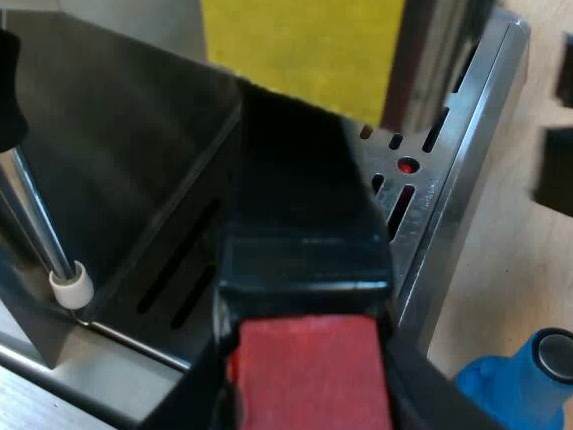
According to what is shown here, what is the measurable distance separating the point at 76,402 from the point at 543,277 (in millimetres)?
248

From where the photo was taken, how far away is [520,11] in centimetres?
49.3

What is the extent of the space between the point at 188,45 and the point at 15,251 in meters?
0.134

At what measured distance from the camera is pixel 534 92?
0.432 m

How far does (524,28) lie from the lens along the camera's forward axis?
0.382m

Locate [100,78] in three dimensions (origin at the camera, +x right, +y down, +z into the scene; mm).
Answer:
(-60, -44, 198)

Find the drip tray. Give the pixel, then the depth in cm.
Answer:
[454,161], 30.7 cm

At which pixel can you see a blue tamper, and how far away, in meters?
(524, 381), 0.239 meters

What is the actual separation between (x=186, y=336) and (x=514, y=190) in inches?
9.15

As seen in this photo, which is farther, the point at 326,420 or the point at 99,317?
the point at 99,317

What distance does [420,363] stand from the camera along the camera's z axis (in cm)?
9.4

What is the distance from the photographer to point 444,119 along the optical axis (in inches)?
12.88

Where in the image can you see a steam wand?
(39, 221)

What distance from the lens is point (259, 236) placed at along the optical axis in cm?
9.0

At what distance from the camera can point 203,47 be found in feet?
0.290

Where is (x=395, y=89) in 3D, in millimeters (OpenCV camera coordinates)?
(13, -15, 75)

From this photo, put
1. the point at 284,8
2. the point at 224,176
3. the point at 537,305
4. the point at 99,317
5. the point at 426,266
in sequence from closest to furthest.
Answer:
the point at 284,8, the point at 99,317, the point at 426,266, the point at 224,176, the point at 537,305

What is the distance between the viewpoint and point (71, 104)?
0.616 ft

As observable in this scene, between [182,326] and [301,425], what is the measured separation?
0.566ft

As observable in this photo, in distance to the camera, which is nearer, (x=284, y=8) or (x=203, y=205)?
(x=284, y=8)
